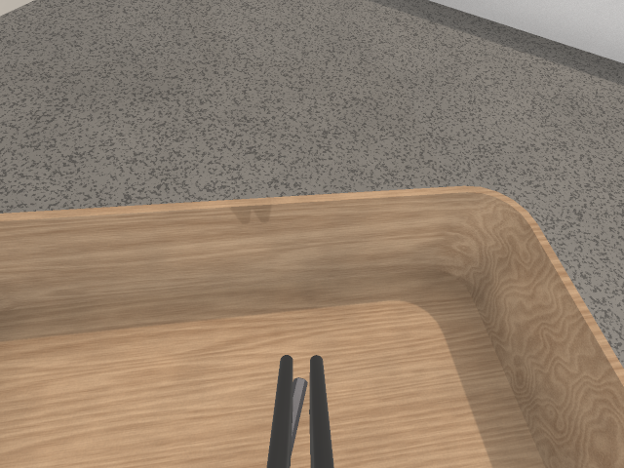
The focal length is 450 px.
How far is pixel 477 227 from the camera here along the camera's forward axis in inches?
8.67

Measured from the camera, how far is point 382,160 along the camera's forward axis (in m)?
0.313

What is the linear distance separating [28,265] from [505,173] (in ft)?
0.965

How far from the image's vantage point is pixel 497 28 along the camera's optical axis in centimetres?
44.9

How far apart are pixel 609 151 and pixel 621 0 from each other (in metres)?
0.162

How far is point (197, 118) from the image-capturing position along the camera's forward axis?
12.63 inches

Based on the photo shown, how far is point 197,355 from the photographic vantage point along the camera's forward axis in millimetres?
211

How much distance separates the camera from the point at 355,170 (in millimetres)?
304

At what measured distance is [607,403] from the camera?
0.524ft

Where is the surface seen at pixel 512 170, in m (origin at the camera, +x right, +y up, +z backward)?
(0.144, 0.046, -0.320)

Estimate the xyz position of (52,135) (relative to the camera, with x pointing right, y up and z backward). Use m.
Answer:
(-0.173, 0.066, -0.296)

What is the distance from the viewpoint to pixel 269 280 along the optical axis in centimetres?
23.5

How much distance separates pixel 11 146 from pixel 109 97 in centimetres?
7.4

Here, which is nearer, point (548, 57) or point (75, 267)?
point (75, 267)

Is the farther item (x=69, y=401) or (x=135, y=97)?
(x=135, y=97)

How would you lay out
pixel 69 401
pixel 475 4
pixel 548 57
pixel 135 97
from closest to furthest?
pixel 69 401 → pixel 135 97 → pixel 548 57 → pixel 475 4

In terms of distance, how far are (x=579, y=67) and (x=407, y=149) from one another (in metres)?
0.226

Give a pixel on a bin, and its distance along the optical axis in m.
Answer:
[331, 277], 0.243 m
